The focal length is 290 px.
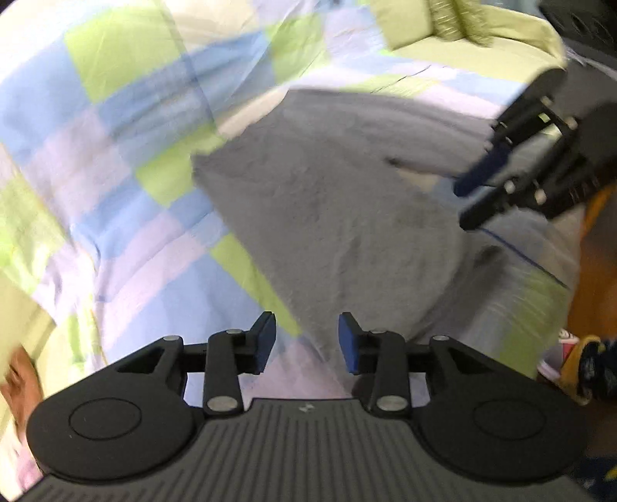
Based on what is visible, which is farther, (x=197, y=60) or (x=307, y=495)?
(x=197, y=60)

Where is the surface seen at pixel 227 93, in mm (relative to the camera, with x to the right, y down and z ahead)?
(-163, -322, 496)

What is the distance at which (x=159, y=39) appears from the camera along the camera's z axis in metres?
0.349

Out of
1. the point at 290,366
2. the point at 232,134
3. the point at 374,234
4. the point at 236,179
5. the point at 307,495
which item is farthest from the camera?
the point at 232,134

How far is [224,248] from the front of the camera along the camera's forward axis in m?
0.307

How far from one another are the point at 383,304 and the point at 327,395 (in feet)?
0.265

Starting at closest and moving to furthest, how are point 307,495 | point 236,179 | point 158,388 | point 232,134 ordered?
point 307,495 → point 158,388 → point 236,179 → point 232,134

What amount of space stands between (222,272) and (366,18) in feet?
2.710

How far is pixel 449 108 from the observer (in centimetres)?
39.0

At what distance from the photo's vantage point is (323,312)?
22.8 centimetres

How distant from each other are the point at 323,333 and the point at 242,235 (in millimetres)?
150

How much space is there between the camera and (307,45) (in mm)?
571

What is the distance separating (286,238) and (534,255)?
24.8cm

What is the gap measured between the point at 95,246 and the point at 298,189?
361mm

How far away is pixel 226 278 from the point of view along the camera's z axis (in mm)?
283

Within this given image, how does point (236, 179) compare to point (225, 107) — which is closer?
point (236, 179)

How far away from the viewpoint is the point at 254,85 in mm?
535

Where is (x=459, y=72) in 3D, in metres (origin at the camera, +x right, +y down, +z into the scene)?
(0.344, -0.415, 0.493)

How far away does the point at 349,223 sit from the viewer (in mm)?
281

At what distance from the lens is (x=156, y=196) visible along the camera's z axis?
0.426m

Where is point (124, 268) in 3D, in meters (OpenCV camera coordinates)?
(-0.251, 0.019, 0.336)

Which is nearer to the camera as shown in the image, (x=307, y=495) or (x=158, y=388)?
(x=307, y=495)

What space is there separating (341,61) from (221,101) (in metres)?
0.356
